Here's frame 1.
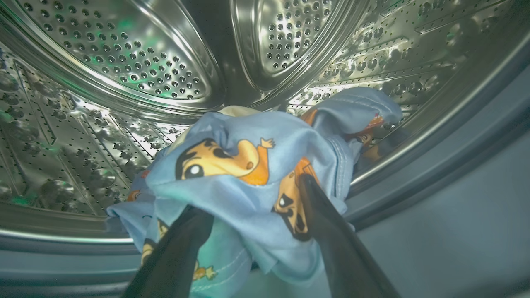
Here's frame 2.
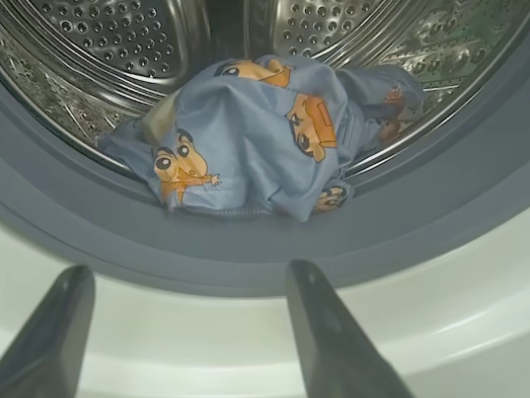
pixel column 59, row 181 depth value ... 21.8 centimeters
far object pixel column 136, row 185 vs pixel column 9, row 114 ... Pixel column 136, row 185
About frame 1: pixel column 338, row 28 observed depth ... 28.6 centimeters
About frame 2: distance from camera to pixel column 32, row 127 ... 22.7 centimeters
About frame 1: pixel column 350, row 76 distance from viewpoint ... 27.3 centimeters
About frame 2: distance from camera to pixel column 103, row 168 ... 24.9 centimeters
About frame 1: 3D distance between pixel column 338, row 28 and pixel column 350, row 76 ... 7.5 centimeters
